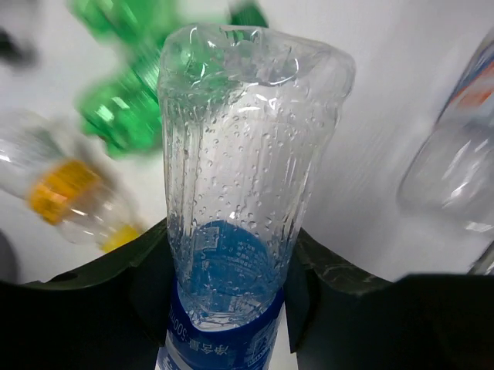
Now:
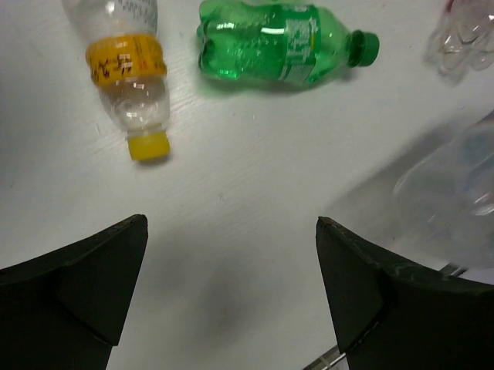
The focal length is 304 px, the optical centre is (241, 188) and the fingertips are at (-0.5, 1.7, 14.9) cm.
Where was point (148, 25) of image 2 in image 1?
[49, 160]
